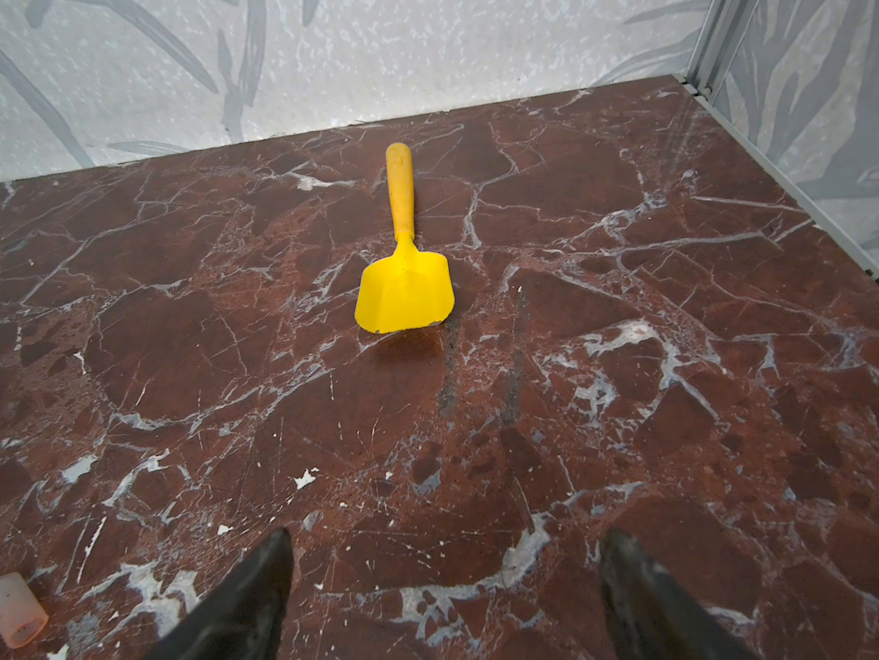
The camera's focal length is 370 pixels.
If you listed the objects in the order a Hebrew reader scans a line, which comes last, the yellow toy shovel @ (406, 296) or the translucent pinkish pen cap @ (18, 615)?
the translucent pinkish pen cap
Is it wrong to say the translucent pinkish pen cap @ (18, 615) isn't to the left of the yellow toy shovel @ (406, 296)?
yes
